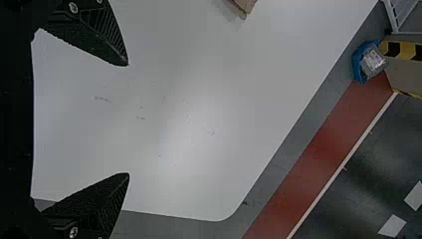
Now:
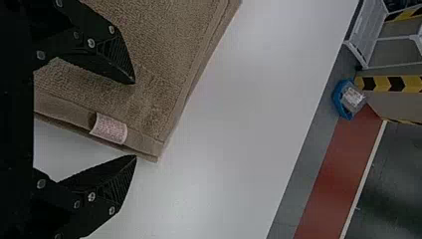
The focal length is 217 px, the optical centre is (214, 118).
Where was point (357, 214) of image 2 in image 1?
[342, 174]
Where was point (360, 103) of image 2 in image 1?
[379, 67]
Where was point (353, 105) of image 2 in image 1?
[371, 68]
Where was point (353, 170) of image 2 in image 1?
[351, 134]
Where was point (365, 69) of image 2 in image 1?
[395, 33]
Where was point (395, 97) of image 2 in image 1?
[416, 67]
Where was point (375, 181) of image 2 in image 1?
[368, 148]
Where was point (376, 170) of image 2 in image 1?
[372, 139]
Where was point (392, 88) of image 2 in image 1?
[416, 57]
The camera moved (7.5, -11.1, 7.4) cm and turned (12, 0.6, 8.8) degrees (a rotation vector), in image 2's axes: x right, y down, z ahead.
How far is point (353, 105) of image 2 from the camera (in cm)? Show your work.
Match in image 1: (371, 68)
Lens distortion: small
Corrected for the turn = (371, 68) rotated by (-12, -0.6, -8.8) degrees = (356, 92)
Shift in y = 92 - 105 = -13 px
Pixels from centre = 92 - 118 = -26 px
Depth = (focal length · move down - pixels from centre · move ahead) / shift = (217 · (-11.1) - (-26) · 7.4) / (-13) = (-2408.7 - (-192.4)) / (-13) = -2216.3 / (-13) = 170.5 cm
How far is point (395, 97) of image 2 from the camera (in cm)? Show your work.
Match in image 1: (416, 67)
Lens distortion: small
Corrected for the turn = (416, 67) rotated by (-12, -0.6, -8.8) degrees = (398, 85)
Shift in y = 85 - 97 = -12 px
Pixels from centre = 85 - 118 = -33 px
Depth = (focal length · move down - pixels from centre · move ahead) / shift = (217 · (-11.1) - (-33) · 7.4) / (-12) = (-2408.7 - (-244.2)) / (-12) = -2164.5 / (-12) = 180.4 cm
